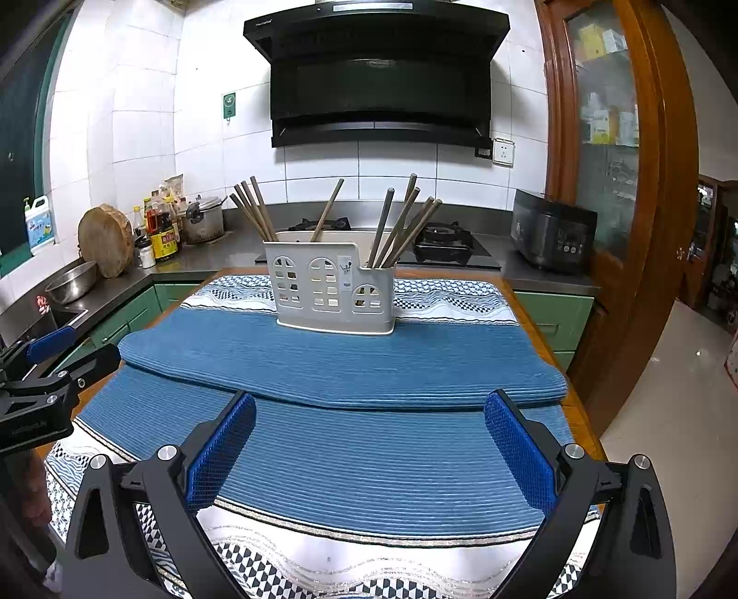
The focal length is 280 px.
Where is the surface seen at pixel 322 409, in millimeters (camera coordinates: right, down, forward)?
(-51, 110, 308)

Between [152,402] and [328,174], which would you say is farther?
[328,174]

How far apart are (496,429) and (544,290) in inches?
30.56

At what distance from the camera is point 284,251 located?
383 millimetres

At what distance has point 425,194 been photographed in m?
1.114

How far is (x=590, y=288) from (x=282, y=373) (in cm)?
89.4

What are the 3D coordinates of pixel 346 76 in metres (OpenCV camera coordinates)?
(-0.083, -0.918, 0.809)

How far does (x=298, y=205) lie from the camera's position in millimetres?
1159

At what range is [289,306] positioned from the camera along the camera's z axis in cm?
43.3

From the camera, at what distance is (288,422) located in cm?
29.1

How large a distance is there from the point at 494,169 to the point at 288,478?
1264 millimetres

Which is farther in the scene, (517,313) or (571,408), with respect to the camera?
(517,313)

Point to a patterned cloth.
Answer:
(351,558)

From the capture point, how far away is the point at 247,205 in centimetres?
35.2

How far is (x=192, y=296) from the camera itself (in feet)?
1.808

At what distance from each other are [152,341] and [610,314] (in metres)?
1.189

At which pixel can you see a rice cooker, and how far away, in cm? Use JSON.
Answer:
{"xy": [551, 237], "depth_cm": 70.4}

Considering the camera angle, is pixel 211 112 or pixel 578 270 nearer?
pixel 578 270

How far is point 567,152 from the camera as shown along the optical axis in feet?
2.695
